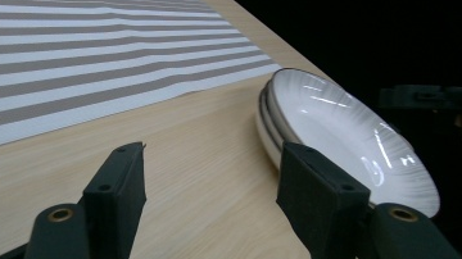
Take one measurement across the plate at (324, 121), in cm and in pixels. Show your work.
Actual size ≈ 18.5 cm
Edges: (268, 82), (438, 204)
Apparent size = √((438 − 268)² + (204 − 82)²) = 209 px
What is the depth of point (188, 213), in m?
0.186
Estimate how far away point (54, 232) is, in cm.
6.0
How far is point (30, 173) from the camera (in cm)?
15.9
